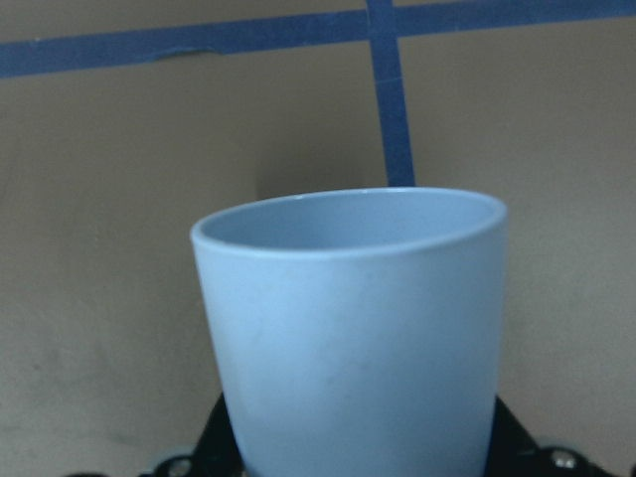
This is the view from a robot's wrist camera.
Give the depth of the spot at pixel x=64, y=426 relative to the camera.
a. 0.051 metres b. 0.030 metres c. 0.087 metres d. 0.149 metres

d.

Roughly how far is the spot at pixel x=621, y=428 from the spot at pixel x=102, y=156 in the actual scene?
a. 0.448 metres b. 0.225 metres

b.

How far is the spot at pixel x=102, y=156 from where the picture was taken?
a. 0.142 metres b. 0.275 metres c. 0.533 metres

a.

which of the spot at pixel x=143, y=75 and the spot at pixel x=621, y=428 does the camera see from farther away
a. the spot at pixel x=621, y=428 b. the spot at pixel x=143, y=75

a.

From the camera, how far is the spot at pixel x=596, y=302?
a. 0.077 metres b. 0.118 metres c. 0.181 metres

c.

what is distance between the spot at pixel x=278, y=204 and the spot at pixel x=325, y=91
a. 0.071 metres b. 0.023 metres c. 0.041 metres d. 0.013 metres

c.

